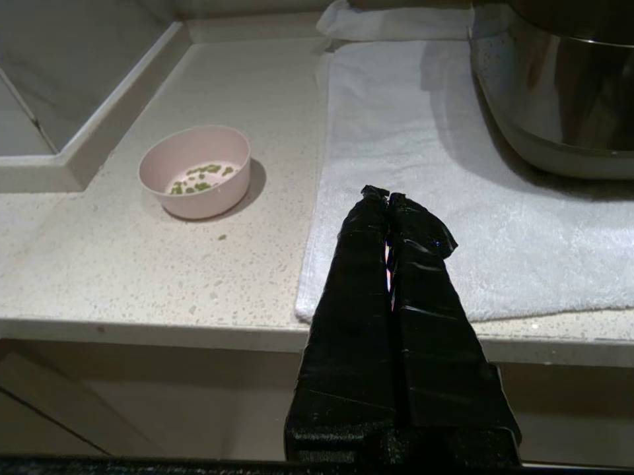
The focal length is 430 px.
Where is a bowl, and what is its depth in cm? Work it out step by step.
Position in the image: (196, 165)
Opposite edges: (138, 172), (249, 172)
Span in the image = 249 − 138 = 111 px
True span ≈ 12.2 cm
Depth = focal length × true span / span in the image = 430 × 12.2 / 111 = 47.3 cm
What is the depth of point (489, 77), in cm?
43.7
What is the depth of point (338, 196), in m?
0.46
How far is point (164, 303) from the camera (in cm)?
39.1
